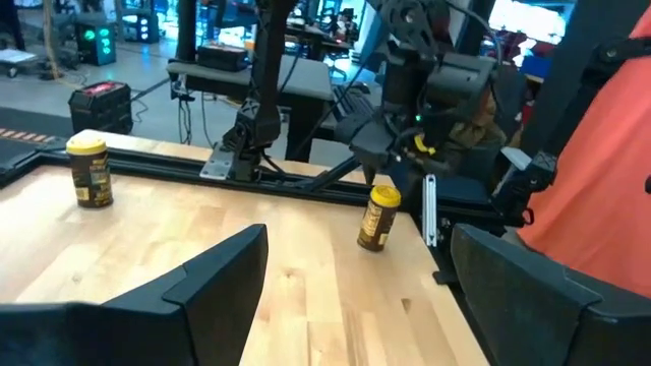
Camera distance of point 311,310?
Answer: About 43.3 cm
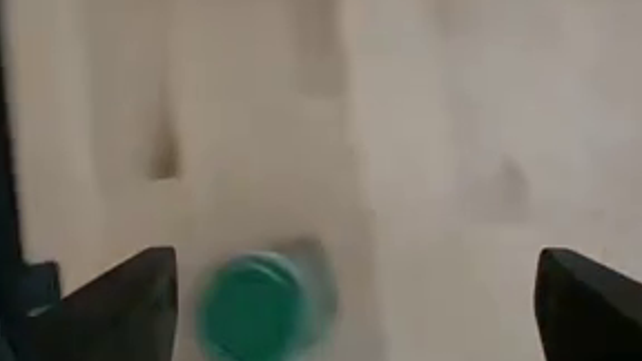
Camera distance of point 611,112?
Answer: About 35.7 cm
